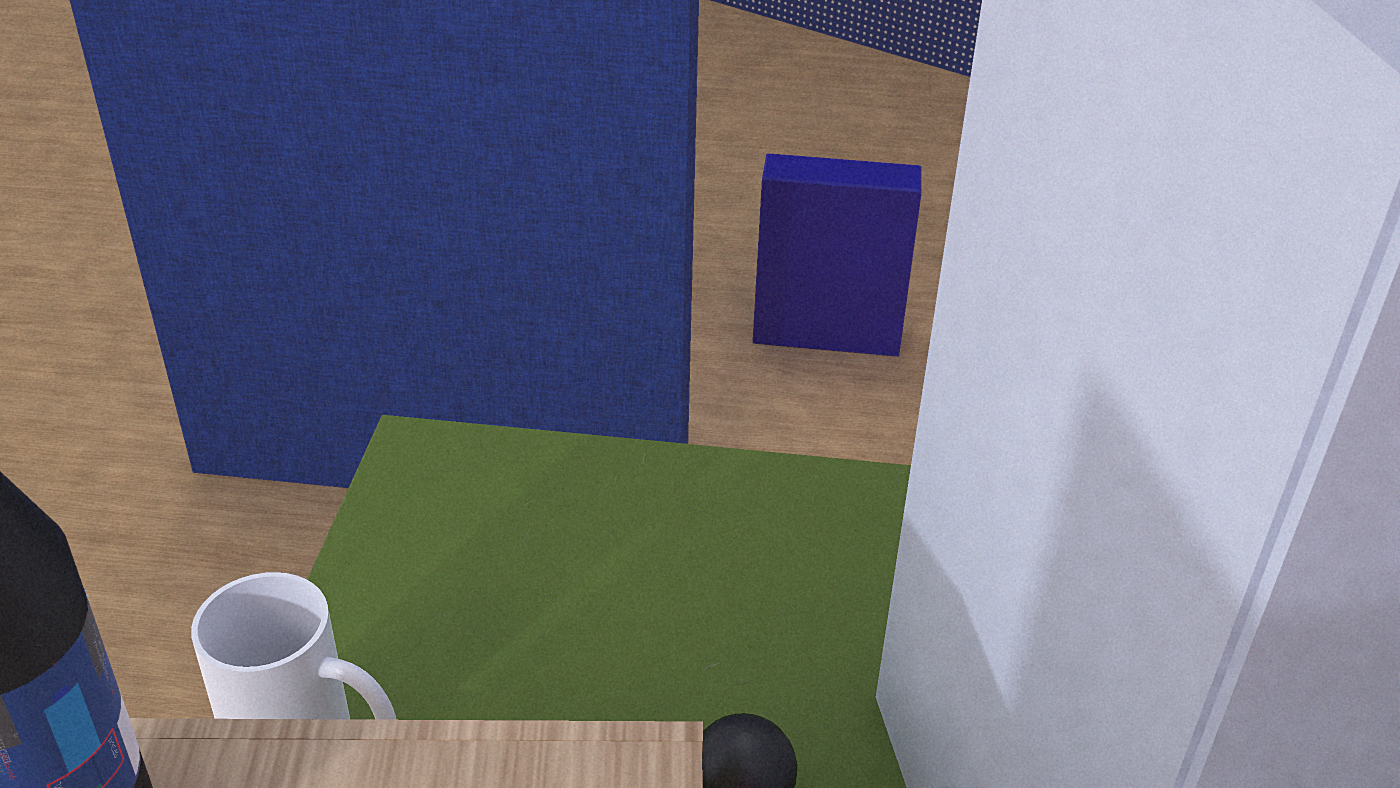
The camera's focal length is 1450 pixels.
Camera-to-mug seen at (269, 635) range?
Approximately 0.77 m.
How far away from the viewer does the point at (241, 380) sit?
About 2.20 m from the camera.
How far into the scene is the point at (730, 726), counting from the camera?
Approximately 0.75 m.
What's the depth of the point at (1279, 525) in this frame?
Around 0.40 m.
